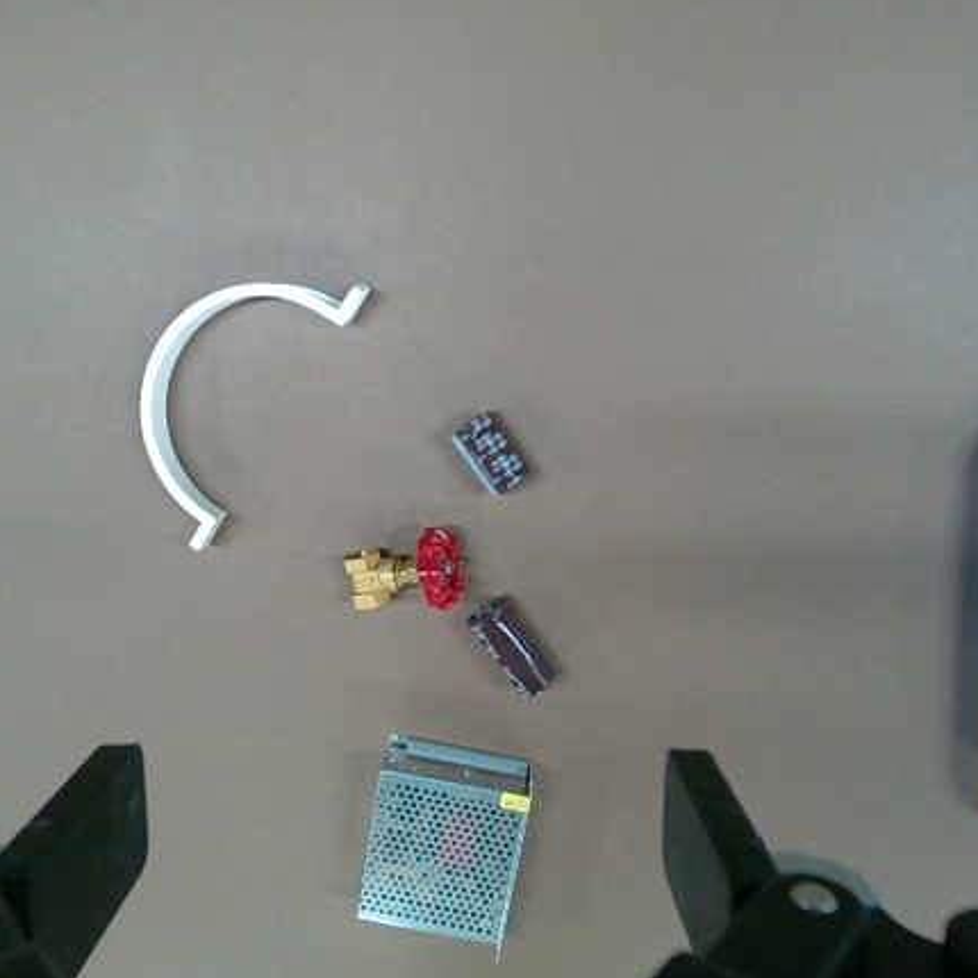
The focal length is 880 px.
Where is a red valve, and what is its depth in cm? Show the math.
Location: (440, 551)
Edges: (441, 528), (441, 610)
Span in pixels = 610 − 528 = 82 px
Physical span ≈ 5.0 cm
Distance = focal length × physical span ÷ span in pixels = 880 × 5.0 ÷ 82 = 53.7 cm
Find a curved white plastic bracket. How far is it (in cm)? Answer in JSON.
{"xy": [208, 512], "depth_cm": 56.3}
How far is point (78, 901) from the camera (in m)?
0.125
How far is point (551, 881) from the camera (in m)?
0.609
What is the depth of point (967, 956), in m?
0.094
